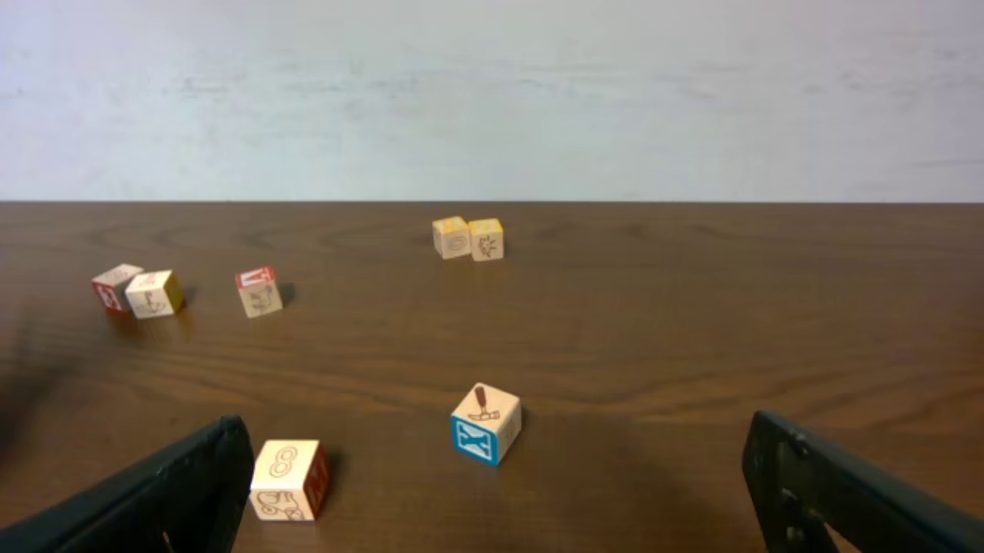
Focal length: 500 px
How far should the jaws open to grab the block @ (486, 417)? Round it.

Probably around 4 cm.

distance camera the block @ (486, 417)
Round it.

28 cm from the camera.

